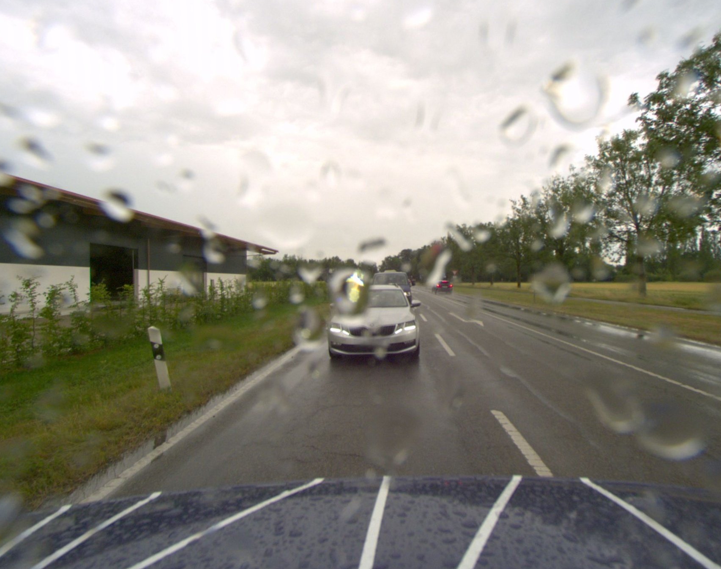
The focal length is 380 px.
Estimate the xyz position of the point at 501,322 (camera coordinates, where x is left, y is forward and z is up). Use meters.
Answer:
(-5.14, 13.53, -1.37)

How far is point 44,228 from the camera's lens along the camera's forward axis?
28.2 meters

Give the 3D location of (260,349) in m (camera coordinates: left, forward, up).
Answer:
(2.21, 8.90, -1.48)

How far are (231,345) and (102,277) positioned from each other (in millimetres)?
64150

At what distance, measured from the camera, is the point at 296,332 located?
1157 centimetres

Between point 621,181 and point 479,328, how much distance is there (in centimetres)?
2069

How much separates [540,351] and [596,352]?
3.89 feet

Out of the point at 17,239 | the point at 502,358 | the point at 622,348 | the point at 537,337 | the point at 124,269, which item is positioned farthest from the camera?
the point at 124,269

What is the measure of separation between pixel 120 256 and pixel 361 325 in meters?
73.3

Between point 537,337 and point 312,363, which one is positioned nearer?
point 312,363

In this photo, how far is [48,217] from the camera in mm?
28511

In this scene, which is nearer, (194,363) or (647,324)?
(194,363)

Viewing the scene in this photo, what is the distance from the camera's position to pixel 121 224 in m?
35.7

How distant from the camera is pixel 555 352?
26.5 ft

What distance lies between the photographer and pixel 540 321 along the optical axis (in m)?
13.9

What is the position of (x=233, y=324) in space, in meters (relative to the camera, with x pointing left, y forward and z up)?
(5.35, 16.97, -1.74)

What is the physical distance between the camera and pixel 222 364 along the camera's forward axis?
25.8 ft

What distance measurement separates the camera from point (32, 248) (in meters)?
27.2

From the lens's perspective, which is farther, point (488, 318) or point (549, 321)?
point (488, 318)

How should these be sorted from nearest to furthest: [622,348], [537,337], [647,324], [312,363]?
[312,363] < [622,348] < [537,337] < [647,324]

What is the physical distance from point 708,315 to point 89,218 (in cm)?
4092

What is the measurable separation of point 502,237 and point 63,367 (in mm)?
50103

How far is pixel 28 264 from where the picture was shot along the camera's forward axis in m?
27.0
